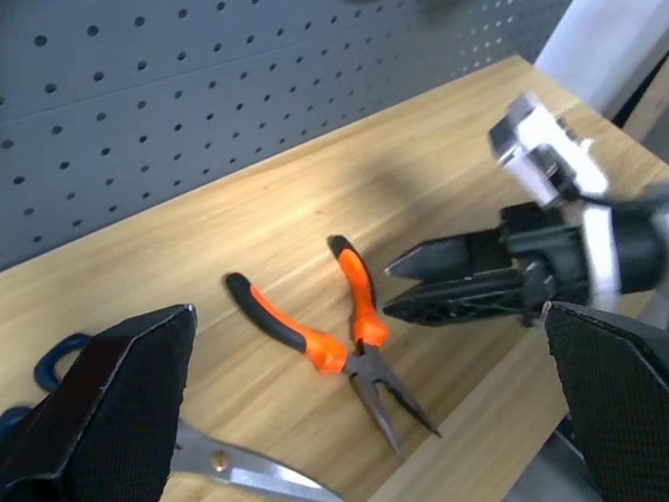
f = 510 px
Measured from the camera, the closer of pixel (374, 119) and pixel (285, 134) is pixel (285, 134).
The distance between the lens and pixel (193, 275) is 33 centimetres.
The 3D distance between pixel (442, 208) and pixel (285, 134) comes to 14 centimetres.
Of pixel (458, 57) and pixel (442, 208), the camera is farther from pixel (458, 57).
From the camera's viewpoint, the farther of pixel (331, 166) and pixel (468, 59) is pixel (468, 59).
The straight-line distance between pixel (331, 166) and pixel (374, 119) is 9 centimetres.
